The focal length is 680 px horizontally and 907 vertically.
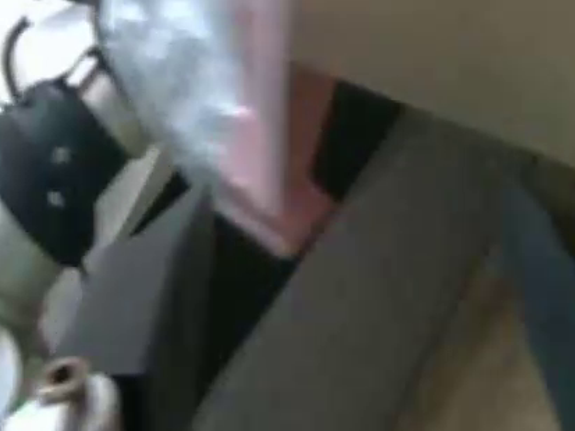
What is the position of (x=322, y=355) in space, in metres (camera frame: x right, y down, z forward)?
(0.034, 0.102, 0.672)

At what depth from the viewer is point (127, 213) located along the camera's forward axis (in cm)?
52.9

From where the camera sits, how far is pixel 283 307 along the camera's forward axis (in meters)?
0.646

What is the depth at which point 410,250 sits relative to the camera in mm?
706

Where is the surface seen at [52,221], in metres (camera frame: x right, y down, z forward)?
(-0.097, 0.002, 0.282)

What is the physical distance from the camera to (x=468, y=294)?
75.0 cm

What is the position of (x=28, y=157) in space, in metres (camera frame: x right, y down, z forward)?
(-0.105, -0.018, 0.277)

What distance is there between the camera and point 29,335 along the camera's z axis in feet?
0.964

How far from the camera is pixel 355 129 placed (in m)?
0.655

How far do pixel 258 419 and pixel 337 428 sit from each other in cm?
9.1

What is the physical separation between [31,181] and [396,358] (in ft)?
1.654

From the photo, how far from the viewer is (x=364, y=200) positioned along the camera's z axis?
673mm

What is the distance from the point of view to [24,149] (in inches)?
10.90

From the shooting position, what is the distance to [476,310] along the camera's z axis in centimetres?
73.4
